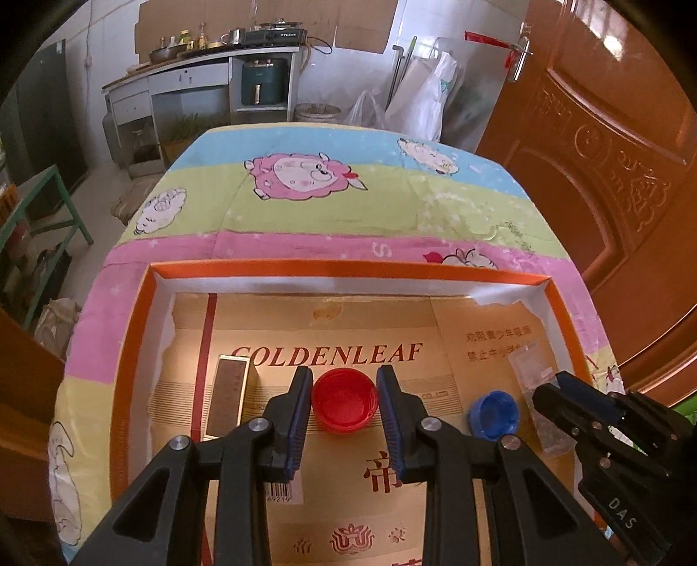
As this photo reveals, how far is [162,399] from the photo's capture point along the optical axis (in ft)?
0.39

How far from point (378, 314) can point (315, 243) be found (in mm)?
77

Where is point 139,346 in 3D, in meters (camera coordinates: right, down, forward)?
(-0.116, 0.024, 0.116)

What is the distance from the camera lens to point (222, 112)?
1242 millimetres

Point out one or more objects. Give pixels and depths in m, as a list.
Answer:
- slim gold box (228, 401): 0.111 m
- orange tray (349, 268): 0.156 m
- red bottle cap (345, 405): 0.122 m
- bench (331, 209): 0.230 m

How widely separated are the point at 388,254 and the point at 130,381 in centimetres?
19.8

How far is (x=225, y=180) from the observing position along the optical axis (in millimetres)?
241

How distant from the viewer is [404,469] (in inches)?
2.39

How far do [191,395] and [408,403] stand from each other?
0.12 m

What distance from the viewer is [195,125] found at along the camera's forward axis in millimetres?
1213

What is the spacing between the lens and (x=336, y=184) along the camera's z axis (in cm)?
25.4

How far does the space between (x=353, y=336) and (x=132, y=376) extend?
0.13m

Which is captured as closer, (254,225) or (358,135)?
(254,225)

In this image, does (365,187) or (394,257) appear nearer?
(394,257)

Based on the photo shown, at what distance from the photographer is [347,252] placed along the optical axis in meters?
0.20

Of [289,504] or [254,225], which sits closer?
[289,504]

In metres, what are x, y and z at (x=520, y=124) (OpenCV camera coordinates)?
(0.530, -0.547, 0.541)

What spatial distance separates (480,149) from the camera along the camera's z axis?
0.76 metres
